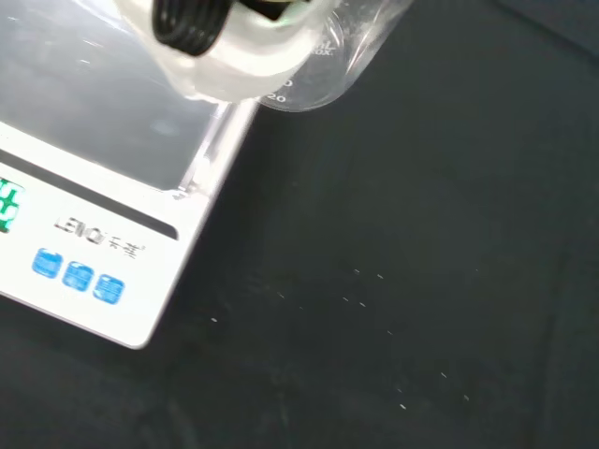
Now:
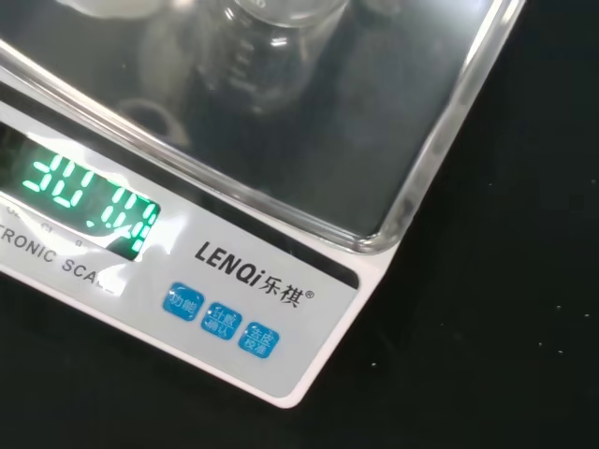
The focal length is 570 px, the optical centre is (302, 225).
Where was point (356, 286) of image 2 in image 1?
[175, 237]
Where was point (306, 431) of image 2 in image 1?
[160, 374]
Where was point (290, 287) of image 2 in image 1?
[128, 243]
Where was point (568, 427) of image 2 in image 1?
[376, 360]
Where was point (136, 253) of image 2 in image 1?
[8, 228]
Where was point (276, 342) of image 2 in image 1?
[122, 289]
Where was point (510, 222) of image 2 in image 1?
[315, 208]
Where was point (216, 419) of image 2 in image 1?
[84, 368]
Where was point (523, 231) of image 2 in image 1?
[326, 214]
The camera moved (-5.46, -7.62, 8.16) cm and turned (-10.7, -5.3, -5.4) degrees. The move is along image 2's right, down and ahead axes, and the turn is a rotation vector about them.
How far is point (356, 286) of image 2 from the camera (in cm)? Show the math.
In image 1: (175, 237)
Lens distortion: small
Without the rotation = (175, 237) rotated by (10.7, 5.3, 5.4) degrees = (232, 121)
Disparity in y = 121 - 286 = -165 px
Pixels from centre = 121 - 225 = -104 px
Depth = (focal length * move down - pixels from centre * move ahead) / disparity = (570 * (-7.62) - (-104) * 8.16) / (-165) = (-4343.4 - (-848.64)) / (-165) = -3494.76 / (-165) = 21.2 cm
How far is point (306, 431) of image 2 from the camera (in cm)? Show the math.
In image 1: (160, 374)
Lens distortion: small
Without the rotation = (160, 374) rotated by (10.7, 5.3, 5.4) degrees = (210, 252)
Disparity in y = 252 - 431 = -179 px
Pixels from centre = 252 - 225 = 27 px
Depth = (focal length * move down - pixels from centre * move ahead) / disparity = (570 * (-7.62) - 27 * 8.16) / (-179) = (-4343.4 - 220.32) / (-179) = -4563.72 / (-179) = 25.5 cm
